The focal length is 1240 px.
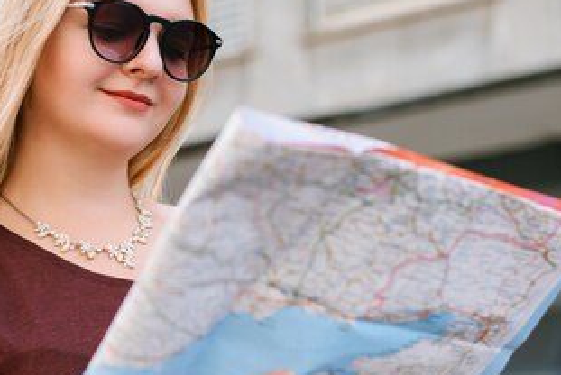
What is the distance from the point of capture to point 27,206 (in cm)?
166

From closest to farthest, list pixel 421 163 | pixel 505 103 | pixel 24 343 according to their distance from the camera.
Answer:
pixel 421 163 → pixel 24 343 → pixel 505 103

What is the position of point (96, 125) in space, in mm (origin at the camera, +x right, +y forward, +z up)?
(-238, 1589, 81)

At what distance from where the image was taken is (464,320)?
4.22 ft

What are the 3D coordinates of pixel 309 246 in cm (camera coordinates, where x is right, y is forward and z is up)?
(3, 113, -5)

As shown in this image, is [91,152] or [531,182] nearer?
[91,152]

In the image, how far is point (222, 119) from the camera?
873cm

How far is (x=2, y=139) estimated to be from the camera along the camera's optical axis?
163 centimetres

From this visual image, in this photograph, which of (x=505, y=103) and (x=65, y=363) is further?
(x=505, y=103)

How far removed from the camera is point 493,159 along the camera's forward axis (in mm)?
7954

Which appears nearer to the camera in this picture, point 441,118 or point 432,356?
point 432,356

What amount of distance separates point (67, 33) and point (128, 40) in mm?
92

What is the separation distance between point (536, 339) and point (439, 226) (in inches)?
253

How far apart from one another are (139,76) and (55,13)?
0.14 m

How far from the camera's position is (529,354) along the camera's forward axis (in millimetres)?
7327

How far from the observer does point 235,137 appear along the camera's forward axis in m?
1.01

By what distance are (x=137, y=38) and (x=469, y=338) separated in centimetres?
58

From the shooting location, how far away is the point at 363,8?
855cm

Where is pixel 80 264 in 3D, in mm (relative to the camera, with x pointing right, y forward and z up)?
(-263, 1613, -101)

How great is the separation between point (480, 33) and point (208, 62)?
658 cm

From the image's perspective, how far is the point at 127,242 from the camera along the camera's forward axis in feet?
5.55

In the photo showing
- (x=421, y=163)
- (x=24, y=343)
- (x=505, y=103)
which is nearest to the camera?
(x=421, y=163)

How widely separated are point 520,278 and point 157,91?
579 millimetres
